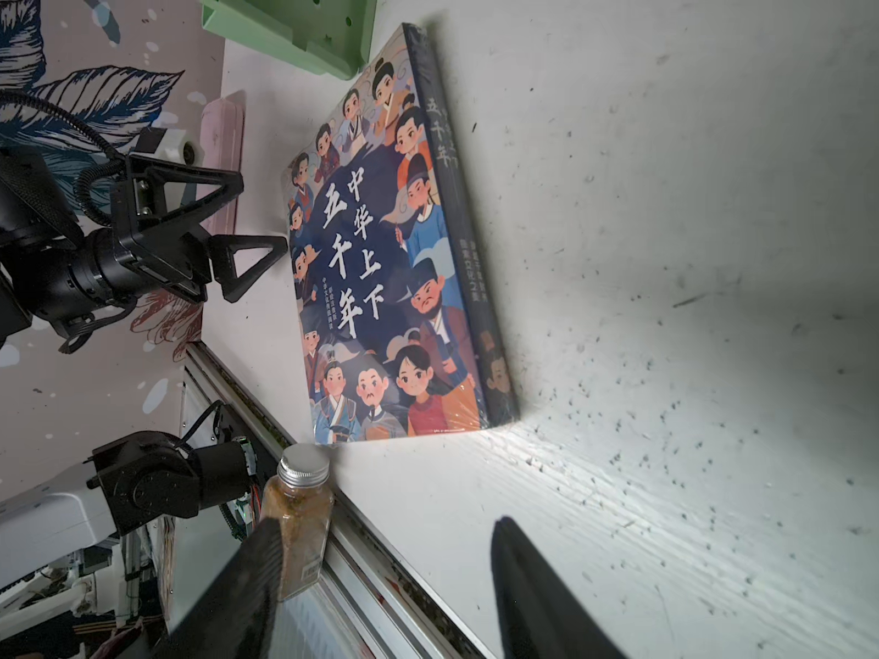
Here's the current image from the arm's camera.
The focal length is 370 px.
What lateral offset separates the spice bottle from the gripper's fingertips? Answer in centimetres. Answer in a sentence.
Answer: The left/right gap between the gripper fingers and the spice bottle measures 7 cm to the left.
How far does the hand need to go straight ahead to be even with the book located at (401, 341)? Answer in centimetres. Answer in a sentence.
Answer: Along where the gripper points, the separation between its tips and the book is 14 cm.
hmm, the book... left of my hand or right? Answer in a sentence.
Answer: Relative to my fingers, the book is on my right.
How far in the gripper's pointing direction does the spice bottle lie beyond the fingertips? Answer in centimetres. Answer in a sentence.
Answer: Looking down the gripper's axis, the fingertips are behind the spice bottle by 15 cm.
